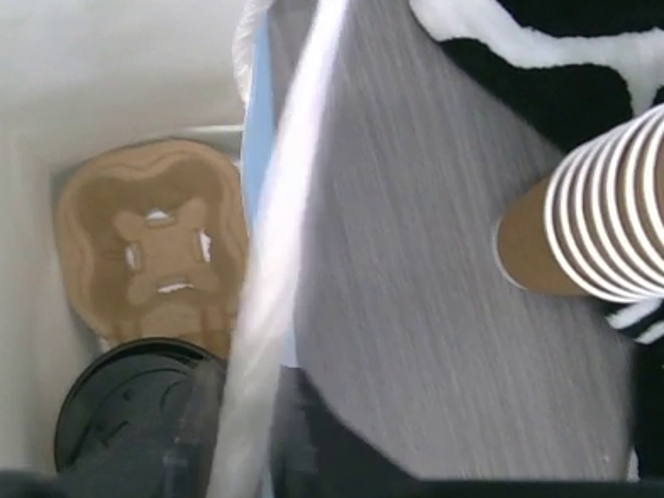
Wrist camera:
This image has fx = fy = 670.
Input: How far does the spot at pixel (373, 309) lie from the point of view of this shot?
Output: The distance between the lens and the spot at pixel (373, 309) is 42.3 cm.
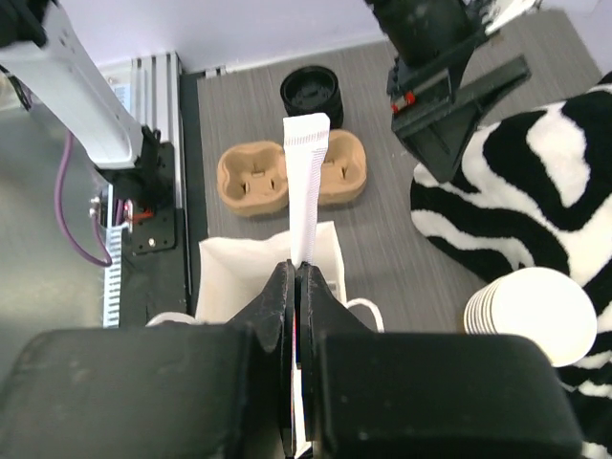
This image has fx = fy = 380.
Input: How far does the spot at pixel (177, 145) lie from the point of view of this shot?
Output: The distance between the lens and the spot at pixel (177, 145) is 65.6 cm.
